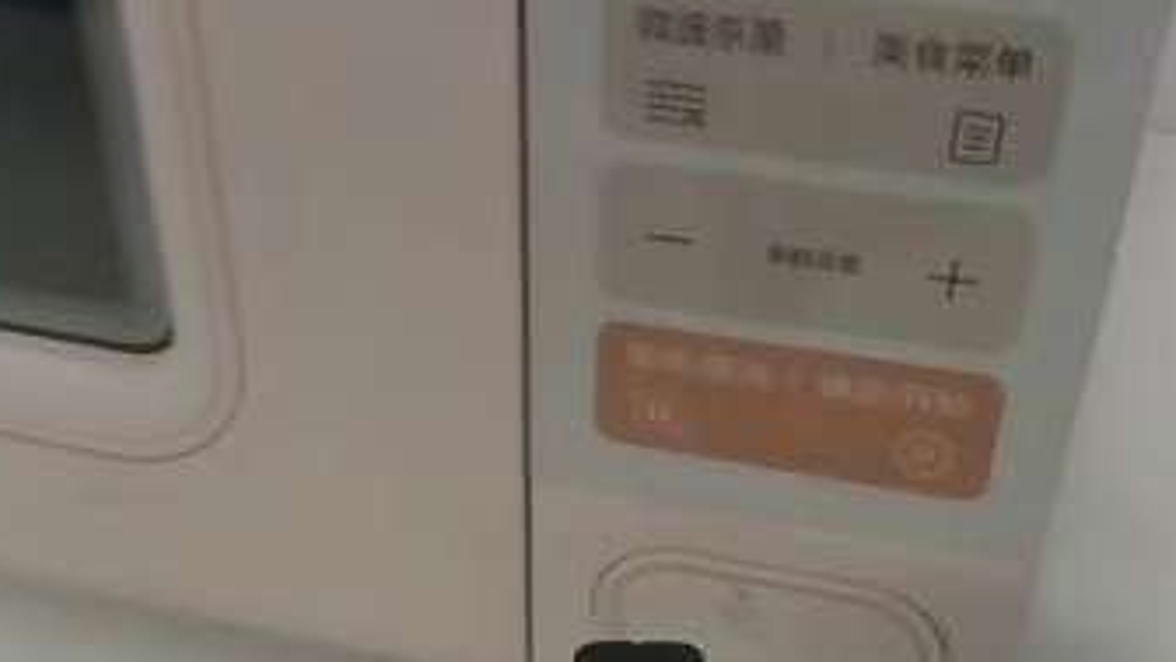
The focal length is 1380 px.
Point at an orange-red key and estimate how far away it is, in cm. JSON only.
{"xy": [803, 401], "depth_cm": 20.5}
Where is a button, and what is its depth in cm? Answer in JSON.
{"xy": [771, 628], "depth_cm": 23.1}
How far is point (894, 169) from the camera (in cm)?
18.3
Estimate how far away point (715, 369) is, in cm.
20.6
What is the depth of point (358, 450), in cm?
23.6
